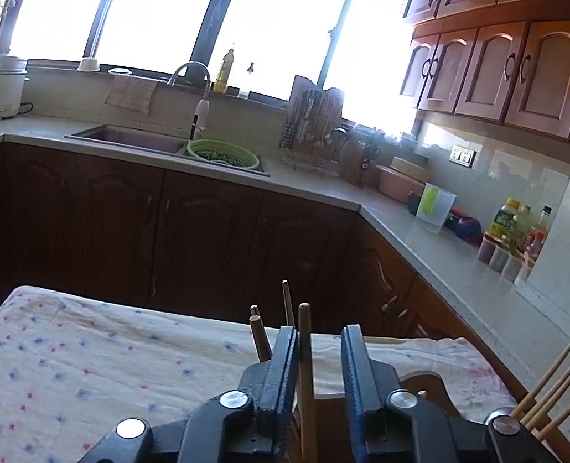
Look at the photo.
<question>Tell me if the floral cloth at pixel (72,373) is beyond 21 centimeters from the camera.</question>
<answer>yes</answer>
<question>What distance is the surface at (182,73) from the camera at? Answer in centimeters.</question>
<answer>153.4</answer>
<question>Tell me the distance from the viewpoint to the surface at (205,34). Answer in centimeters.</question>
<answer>156.1</answer>
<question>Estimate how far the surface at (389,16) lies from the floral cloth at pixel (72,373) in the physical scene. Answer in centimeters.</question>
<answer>212.5</answer>
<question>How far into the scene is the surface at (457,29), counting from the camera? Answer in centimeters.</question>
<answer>118.2</answer>
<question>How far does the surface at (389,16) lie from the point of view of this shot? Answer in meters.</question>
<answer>1.652</answer>
